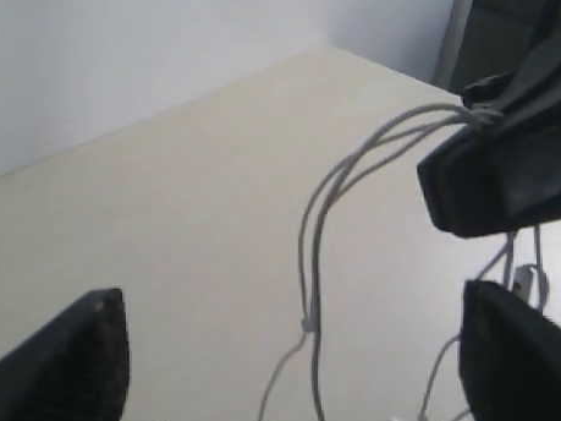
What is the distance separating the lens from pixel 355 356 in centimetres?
55.7

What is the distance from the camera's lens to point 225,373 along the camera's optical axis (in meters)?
0.530

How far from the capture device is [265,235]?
672mm

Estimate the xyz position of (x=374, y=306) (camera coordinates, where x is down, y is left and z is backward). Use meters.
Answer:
(0.095, -0.093, -0.605)

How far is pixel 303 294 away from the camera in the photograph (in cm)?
60.2

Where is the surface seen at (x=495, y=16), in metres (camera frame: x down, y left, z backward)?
(-1.135, -1.260, -3.461)

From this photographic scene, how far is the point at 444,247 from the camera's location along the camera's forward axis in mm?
686

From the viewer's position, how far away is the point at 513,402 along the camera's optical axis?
0.098 m

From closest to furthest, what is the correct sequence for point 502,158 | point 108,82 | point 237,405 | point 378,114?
1. point 502,158
2. point 237,405
3. point 108,82
4. point 378,114

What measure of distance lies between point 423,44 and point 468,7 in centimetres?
19.3

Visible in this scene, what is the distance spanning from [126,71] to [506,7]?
315.8 centimetres

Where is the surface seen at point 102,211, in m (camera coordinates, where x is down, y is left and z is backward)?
(0.000, 0.200, -0.679)

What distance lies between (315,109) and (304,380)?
481mm

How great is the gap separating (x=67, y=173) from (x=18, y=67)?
0.136 metres

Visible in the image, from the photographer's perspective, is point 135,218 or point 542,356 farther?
point 135,218

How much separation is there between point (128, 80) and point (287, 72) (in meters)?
0.309

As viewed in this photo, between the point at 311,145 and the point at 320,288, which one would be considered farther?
the point at 311,145

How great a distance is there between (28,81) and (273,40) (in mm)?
434

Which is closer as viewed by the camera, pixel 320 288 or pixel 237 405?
pixel 237 405

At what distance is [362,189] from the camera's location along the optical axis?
2.489 feet

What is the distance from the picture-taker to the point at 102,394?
107mm

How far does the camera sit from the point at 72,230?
650 mm

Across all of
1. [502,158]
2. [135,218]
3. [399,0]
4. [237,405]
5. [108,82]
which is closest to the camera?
[502,158]
